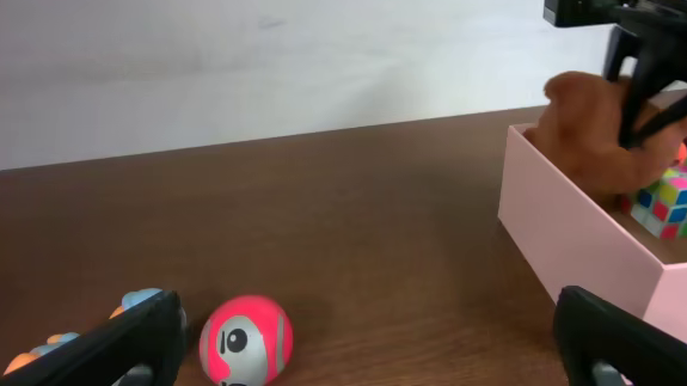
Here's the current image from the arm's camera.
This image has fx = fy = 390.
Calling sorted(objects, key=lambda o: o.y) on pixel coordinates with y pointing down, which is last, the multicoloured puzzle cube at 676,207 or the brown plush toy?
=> The multicoloured puzzle cube.
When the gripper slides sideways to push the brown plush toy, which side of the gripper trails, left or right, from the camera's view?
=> Left.
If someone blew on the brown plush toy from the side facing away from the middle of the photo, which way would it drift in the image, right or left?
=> Left.
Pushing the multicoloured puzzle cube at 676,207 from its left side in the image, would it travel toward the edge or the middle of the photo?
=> The edge.
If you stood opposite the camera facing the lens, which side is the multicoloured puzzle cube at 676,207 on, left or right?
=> Left.
